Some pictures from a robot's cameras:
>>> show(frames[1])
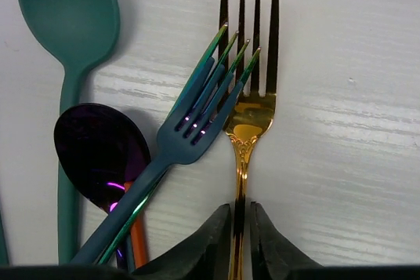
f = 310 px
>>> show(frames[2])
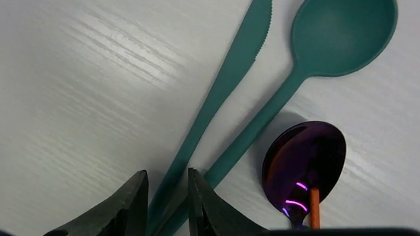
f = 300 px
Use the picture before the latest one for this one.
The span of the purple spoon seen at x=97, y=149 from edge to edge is 4 centimetres.
